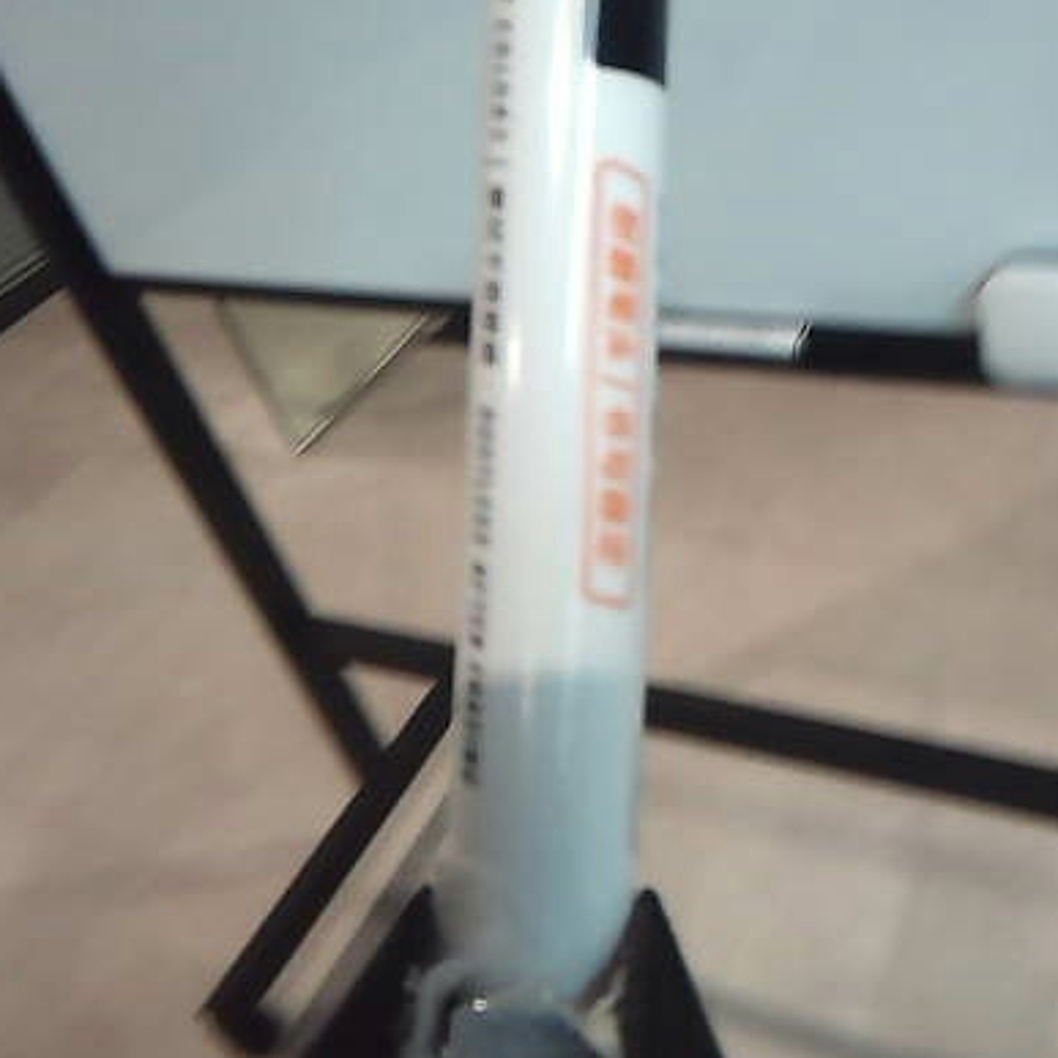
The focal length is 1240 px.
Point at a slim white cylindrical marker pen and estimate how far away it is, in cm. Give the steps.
Pixel: (550, 652)
Edge pixels: (471, 382), (651, 392)
Span in pixels = sqrt((651 - 471)^2 + (392 - 382)^2) = 180 px
True span ≈ 1.3 cm
Depth = focal length * true span / span in pixels = 1240 * 1.3 / 180 = 9.0 cm
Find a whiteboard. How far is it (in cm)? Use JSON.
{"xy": [996, 17], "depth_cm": 51.3}
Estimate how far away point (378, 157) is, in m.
0.716
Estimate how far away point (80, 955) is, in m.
1.295
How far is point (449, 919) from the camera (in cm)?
8.5
